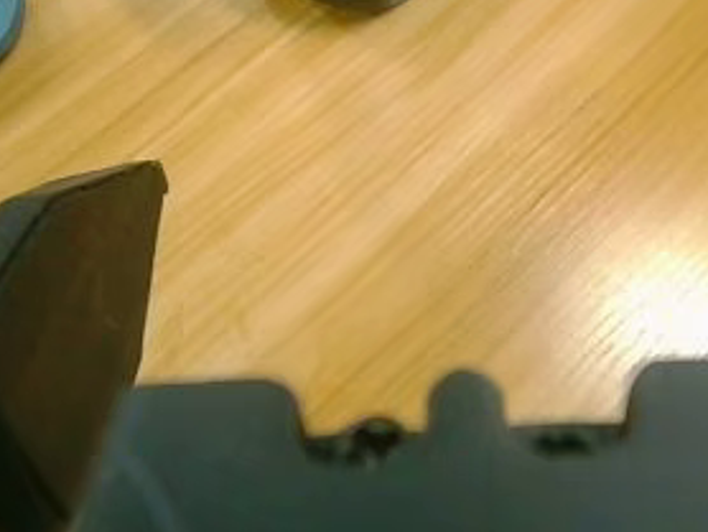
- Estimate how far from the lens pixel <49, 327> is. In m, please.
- 0.092m or so.
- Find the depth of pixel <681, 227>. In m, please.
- 0.286m from the camera.
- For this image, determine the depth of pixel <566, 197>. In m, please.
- Approximately 0.292m.
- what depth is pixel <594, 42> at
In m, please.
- I'd estimate 0.310m.
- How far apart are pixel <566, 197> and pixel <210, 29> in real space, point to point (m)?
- Around 0.163m.
